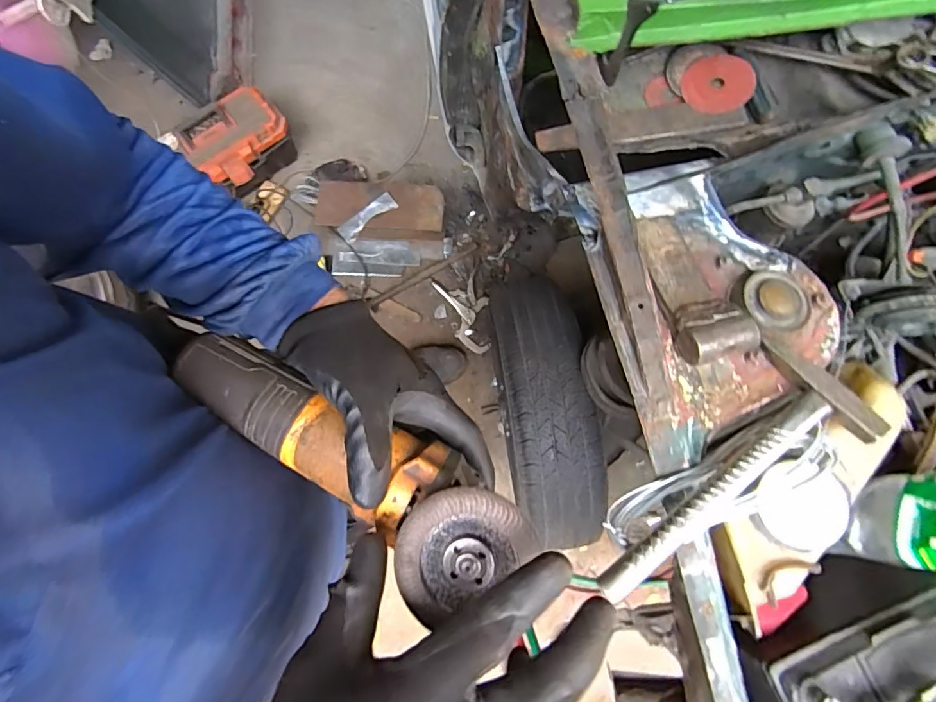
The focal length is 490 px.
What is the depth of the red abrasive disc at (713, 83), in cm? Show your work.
Opposite edges: (679, 83), (757, 83)
Physical size ≈ 9.6 cm
Apparent size = 757 − 679 = 78 px
Distance from the camera = focal length × physical size / apparent size = 490 × 9.6 / 78 = 60.3 cm
